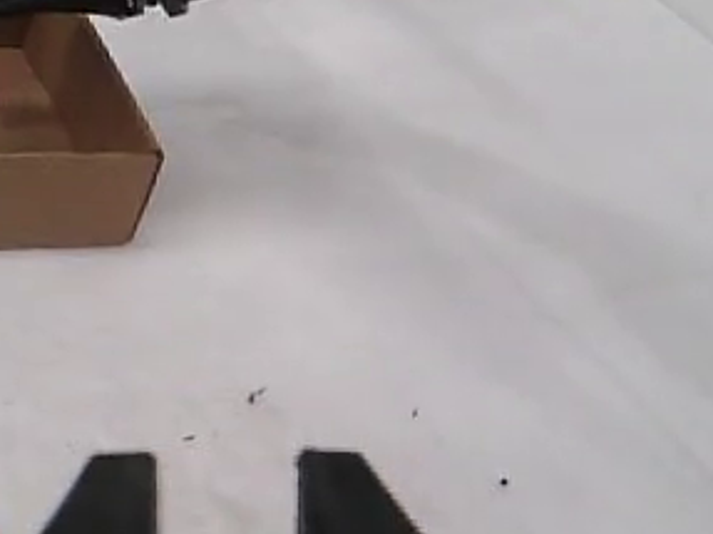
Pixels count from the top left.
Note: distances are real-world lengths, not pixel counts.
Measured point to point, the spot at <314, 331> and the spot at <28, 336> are 0.126 m apart.
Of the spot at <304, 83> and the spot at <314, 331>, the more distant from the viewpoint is the spot at <304, 83>.
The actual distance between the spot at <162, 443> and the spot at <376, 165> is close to 0.247 m.
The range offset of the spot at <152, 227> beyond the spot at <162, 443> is 0.090 m.
